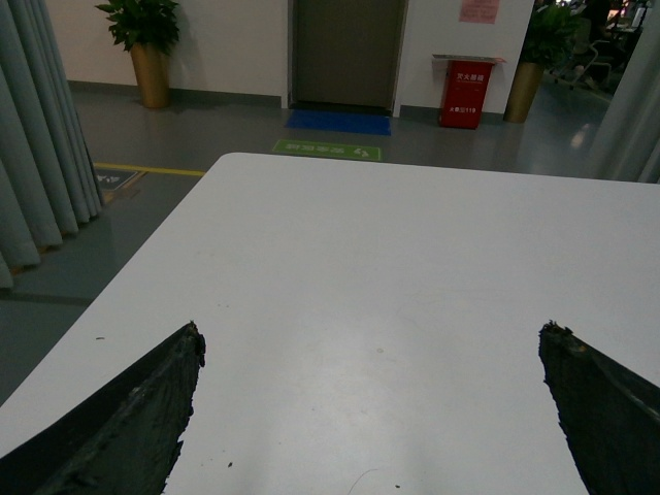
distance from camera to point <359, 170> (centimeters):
69.1
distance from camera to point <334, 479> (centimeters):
23.8
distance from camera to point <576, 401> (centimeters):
8.6
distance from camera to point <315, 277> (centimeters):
41.8
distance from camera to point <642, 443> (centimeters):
7.1
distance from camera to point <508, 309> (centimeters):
38.7
